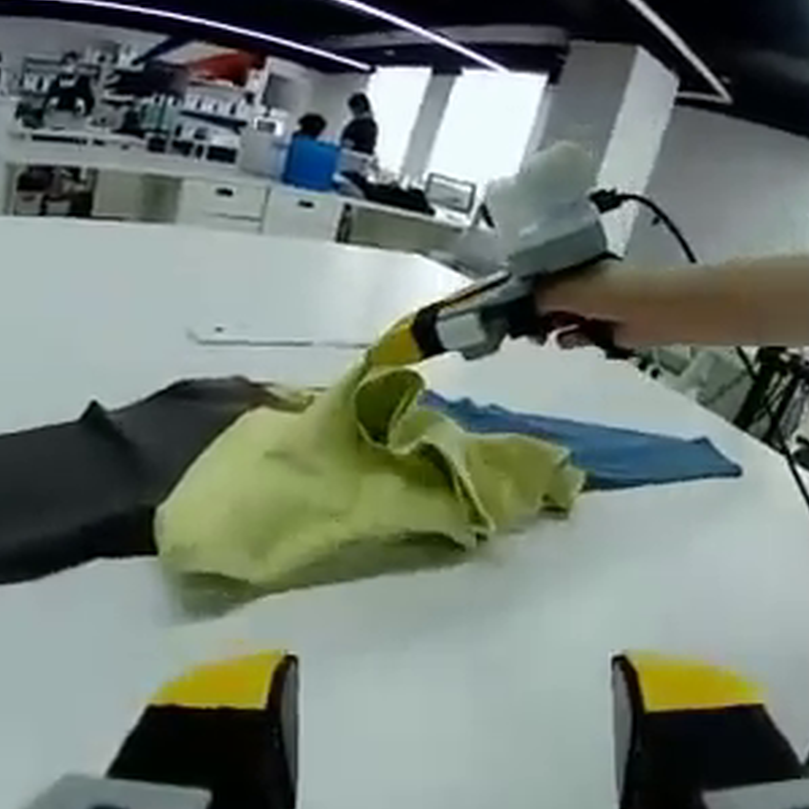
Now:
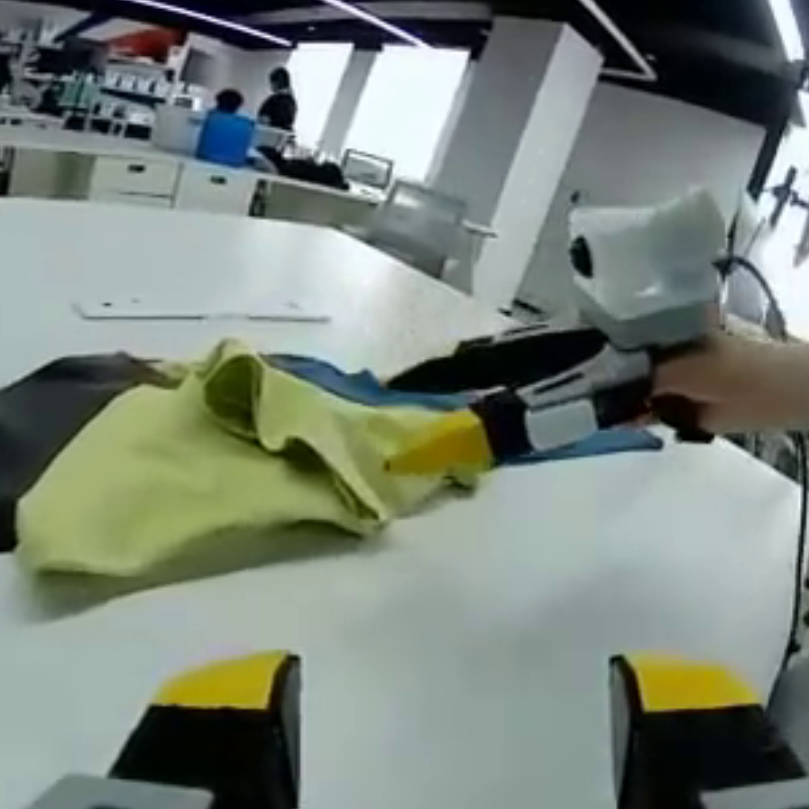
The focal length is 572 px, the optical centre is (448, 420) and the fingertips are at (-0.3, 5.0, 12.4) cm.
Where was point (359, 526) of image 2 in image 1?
[470, 542]
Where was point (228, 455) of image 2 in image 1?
[360, 472]
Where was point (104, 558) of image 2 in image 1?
[243, 565]
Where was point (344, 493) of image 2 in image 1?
[465, 510]
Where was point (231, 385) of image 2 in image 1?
[376, 402]
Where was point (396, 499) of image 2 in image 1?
[502, 517]
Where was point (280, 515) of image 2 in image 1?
[402, 530]
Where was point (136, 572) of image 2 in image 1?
[272, 578]
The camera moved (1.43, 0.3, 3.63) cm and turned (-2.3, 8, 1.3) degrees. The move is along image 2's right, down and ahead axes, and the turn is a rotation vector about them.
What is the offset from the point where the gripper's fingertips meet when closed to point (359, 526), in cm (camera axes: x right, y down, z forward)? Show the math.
In image 1: (470, 542)
Lens distortion: small
With the camera's turn undone = (470, 542) rotated by (2.3, -8, -1.3) degrees = (393, 519)
Shift in x = 393 - 359 = 34 px
Pixels from centre = 393 - 448 = -55 px
Depth = (focal length × move right - pixels from centre × move ahead) / shift = (572 × 1.43 - (-55) × 3.63) / 34 = (817.96 - (-199.65)) / 34 = 1017.61 / 34 = 29.9 cm
Right of the camera ≈ -4.8 cm
Down from the camera ≈ 5.7 cm
From the fingertips = (right, down, depth) - fingertips = (-4.8, 5.7, 29.9) - (-0.3, 5.0, 12.4) = (-4.5, 0.7, 17.5) cm
Between the fingers? no
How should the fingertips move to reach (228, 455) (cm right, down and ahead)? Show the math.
In image 1: (360, 472)
Lens distortion: too large to triangulate
Depth by eye ≈ 32.2 cm
Right of the camera ≈ -13.0 cm
Down from the camera ≈ 2.1 cm
From the fingertips = (right, down, depth) - fingertips = (-13.0, 2.1, 32.2) - (-0.3, 5.0, 12.4) = (-12.7, -2.9, 19.8) cm
Between the fingers? no
